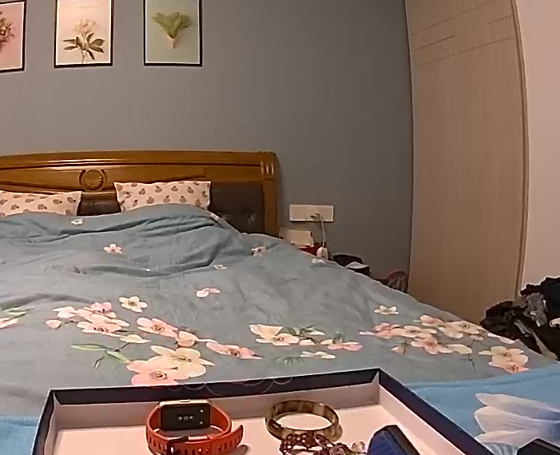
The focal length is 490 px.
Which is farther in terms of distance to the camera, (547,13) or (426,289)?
(426,289)

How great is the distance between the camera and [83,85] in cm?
224.2

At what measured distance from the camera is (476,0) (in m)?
2.170

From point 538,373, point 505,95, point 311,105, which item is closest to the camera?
point 538,373

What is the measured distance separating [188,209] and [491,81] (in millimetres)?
1576

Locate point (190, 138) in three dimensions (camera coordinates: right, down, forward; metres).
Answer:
(-0.437, -0.451, 2.432)

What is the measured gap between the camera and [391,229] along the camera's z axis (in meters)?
2.846

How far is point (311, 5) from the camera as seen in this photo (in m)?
2.587

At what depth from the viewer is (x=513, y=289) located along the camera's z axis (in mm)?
2057

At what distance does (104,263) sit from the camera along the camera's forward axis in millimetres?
1443

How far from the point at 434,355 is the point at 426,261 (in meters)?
1.958

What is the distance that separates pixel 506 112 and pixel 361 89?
0.893 m

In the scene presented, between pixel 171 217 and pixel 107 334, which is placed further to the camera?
pixel 171 217

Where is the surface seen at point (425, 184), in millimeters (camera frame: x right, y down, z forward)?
(836, -258, 2730)

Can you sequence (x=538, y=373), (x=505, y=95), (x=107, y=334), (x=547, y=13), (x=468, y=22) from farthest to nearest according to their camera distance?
1. (x=468, y=22)
2. (x=505, y=95)
3. (x=547, y=13)
4. (x=107, y=334)
5. (x=538, y=373)

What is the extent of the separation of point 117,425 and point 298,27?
100.85 inches

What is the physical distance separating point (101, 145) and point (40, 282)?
1444 millimetres

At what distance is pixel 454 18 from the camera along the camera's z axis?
2356 mm

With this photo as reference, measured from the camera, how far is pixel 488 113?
220.0cm

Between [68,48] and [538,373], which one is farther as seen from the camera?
[68,48]

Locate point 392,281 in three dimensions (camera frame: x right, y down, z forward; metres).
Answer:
(0.671, 0.301, 2.850)

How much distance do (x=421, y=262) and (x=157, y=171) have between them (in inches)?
61.22

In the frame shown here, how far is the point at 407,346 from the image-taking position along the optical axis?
2.929 ft
